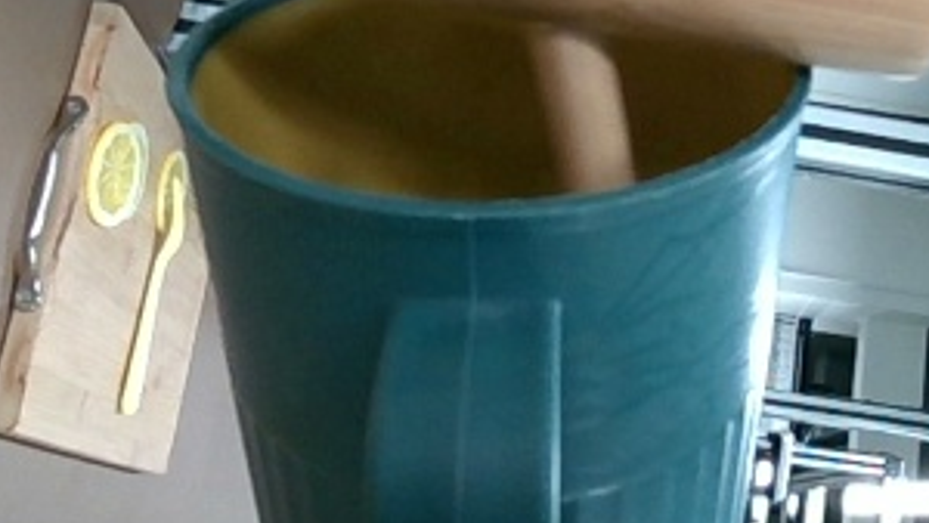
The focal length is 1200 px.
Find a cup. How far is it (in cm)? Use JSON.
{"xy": [500, 372], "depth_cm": 12.6}
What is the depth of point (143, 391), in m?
0.81
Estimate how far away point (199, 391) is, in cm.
104.6
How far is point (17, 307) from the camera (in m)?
0.61
